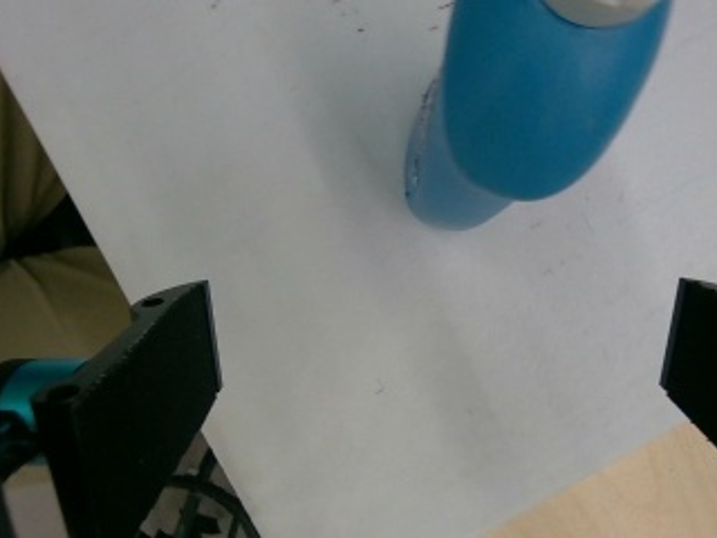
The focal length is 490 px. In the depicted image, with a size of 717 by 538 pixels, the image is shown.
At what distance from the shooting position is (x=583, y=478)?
27.8 centimetres

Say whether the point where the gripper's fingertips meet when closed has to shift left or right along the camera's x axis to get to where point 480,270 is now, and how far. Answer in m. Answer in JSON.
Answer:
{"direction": "right", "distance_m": 0.055}

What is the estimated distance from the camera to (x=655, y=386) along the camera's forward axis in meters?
0.276

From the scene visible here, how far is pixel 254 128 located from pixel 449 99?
0.176 m

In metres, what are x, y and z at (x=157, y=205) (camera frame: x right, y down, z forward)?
(-0.112, -0.036, 0.279)

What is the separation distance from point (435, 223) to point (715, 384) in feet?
0.592

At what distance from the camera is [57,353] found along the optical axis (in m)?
0.388

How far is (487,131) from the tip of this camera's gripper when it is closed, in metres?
0.046

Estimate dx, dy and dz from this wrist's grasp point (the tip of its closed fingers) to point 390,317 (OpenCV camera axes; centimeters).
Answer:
(0.3, 2.1, 16.6)

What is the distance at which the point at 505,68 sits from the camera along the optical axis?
4.37 inches

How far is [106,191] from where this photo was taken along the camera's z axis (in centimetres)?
27.9

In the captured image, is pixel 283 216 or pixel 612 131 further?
pixel 283 216

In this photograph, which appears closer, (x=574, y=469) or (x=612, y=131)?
(x=612, y=131)

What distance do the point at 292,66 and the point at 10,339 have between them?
0.309 meters

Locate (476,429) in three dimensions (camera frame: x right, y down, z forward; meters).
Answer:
(0.068, 0.093, 0.278)

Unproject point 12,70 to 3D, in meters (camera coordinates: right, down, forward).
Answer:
(-0.192, -0.110, 0.280)

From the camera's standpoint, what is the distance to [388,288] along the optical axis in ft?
0.910

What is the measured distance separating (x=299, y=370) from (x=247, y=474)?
66 mm

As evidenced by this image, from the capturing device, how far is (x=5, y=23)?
0.280 meters

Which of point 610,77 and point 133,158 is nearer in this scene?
point 610,77

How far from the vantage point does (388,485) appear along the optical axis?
27.9 centimetres

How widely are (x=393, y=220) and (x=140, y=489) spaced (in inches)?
8.62

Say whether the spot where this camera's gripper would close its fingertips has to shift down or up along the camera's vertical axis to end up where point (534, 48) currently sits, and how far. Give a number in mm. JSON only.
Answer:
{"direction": "up", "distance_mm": 56}

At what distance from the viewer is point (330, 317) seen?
27.8cm

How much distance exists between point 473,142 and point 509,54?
23 millimetres
